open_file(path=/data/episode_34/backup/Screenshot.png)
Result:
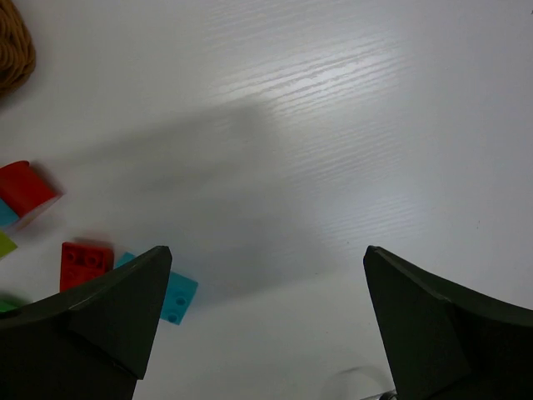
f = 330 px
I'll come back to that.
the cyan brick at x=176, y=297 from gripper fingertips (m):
0.14
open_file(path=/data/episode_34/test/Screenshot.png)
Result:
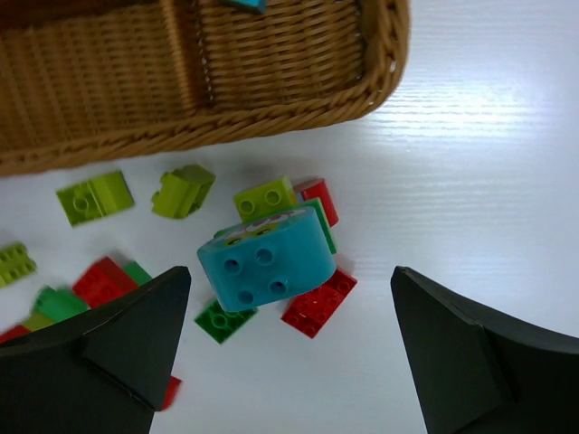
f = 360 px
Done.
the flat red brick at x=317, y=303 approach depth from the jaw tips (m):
0.05
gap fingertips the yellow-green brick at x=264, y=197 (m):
0.06
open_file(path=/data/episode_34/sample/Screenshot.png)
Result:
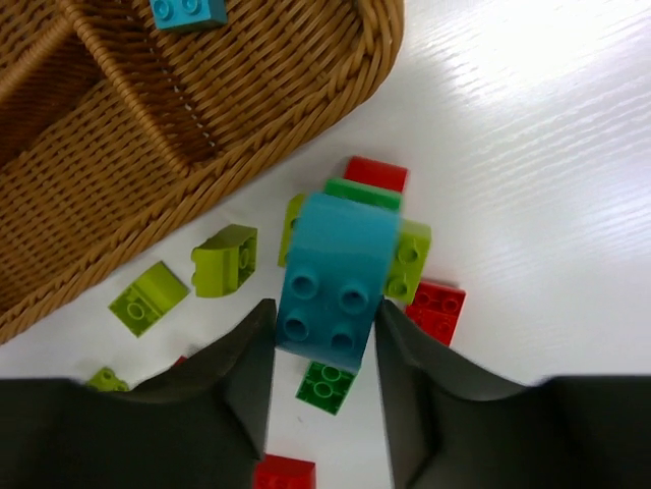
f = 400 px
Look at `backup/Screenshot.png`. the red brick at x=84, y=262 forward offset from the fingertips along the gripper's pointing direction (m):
0.05
